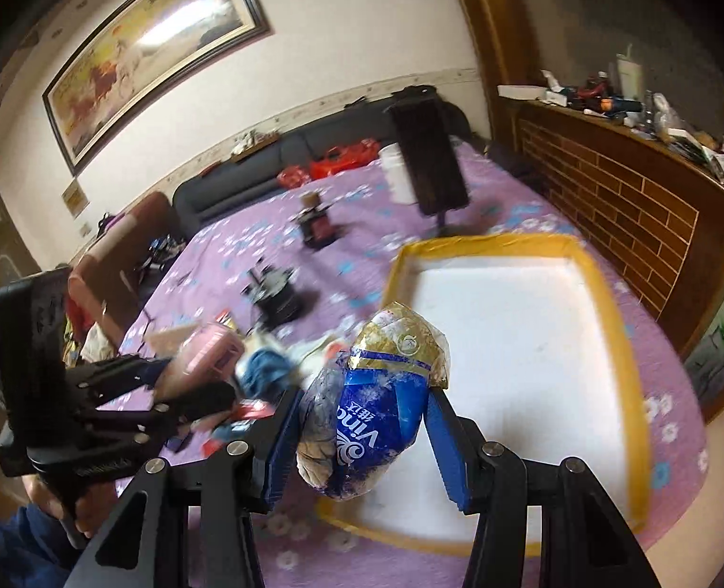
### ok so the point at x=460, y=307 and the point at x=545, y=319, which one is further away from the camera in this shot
the point at x=460, y=307

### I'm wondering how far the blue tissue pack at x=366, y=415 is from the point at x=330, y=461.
around 0.024 meters

